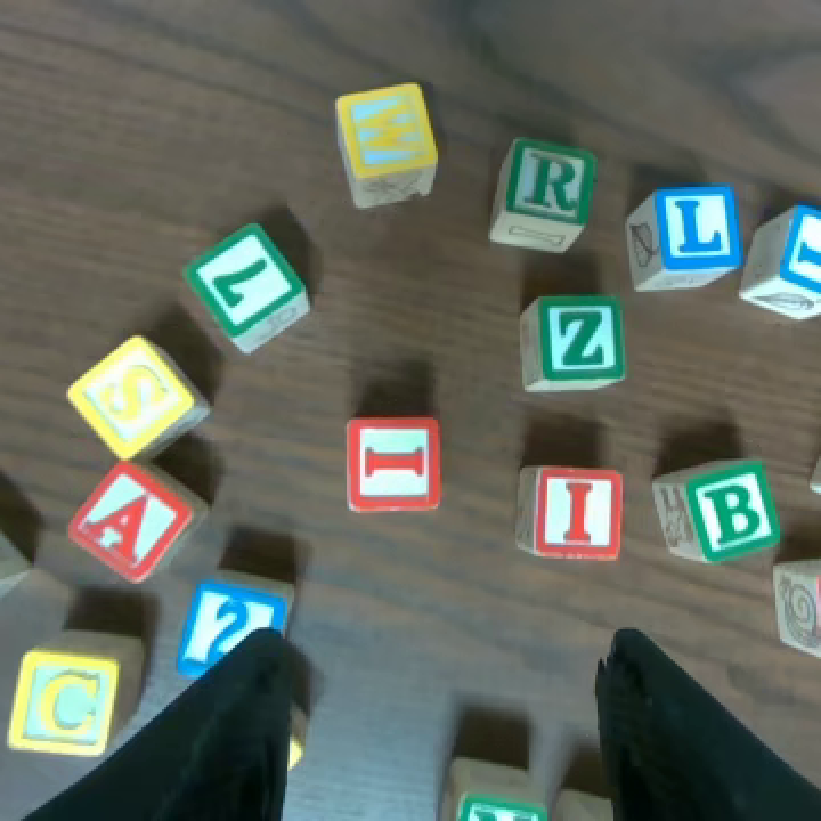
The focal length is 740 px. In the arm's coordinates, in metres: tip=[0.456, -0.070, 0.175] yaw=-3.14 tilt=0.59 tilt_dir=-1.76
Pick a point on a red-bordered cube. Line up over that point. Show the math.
Red-bordered cube: pixel (395, 482)
Going straight down, the gripper lands at: (370, 559)
Offset right in the image ≈ 0.006 m
Offset up in the image ≈ 0.028 m
Image right, in the arm's axes = (cos(yaw), sin(yaw)) = (cos(-3.14), sin(-3.14)) = (-1.000, -0.002)
Image up, in the arm's axes = (-sin(yaw), cos(yaw)) = (0.002, -1.000)
Move = offset right × image right + offset up × image up = 0.006 × (-1.000, -0.002) + 0.028 × (0.002, -1.000) = (-0.006, -0.028) m
New position = tip + move = (0.456, -0.070) + (-0.006, -0.028) = (0.450, -0.098) m
Distance to move = √((-0.006)² + (-0.028)²) = 0.029 m
Lined up before moving (within 0.02 m)? 0.029 ≥ 0.02, so no
